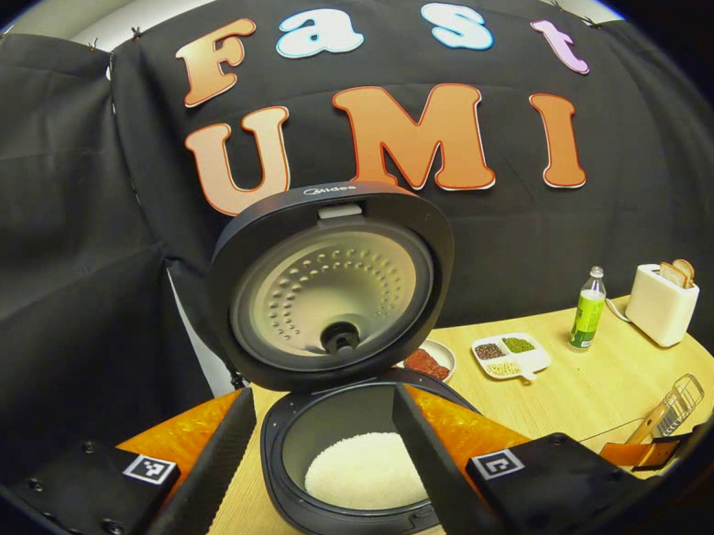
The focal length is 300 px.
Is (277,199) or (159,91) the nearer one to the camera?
(277,199)

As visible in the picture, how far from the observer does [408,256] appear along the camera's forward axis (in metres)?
0.26

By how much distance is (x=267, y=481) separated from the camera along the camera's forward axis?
199 mm

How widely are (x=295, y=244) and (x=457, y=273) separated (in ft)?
1.84

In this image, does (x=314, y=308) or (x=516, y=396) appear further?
(x=516, y=396)

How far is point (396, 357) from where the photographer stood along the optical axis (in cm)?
33.7

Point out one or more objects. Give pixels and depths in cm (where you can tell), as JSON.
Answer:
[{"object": "light wooden bench", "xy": [581, 393]}, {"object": "dark round rice cooker", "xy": [338, 475], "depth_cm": 25.6}]

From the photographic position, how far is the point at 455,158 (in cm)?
59.7

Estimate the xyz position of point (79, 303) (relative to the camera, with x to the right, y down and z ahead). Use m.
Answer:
(-0.653, 0.101, 0.456)

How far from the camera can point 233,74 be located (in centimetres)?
56.8

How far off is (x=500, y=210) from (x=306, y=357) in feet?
1.91

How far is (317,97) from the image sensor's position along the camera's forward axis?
0.58 m

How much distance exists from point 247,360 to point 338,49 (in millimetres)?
768

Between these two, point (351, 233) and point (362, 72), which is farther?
point (362, 72)

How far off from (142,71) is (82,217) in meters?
0.62

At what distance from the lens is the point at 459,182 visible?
0.62 meters

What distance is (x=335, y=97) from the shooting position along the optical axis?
56.9 cm

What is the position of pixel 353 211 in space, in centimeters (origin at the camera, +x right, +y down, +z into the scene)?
(-0.2, -4.6, 20.7)
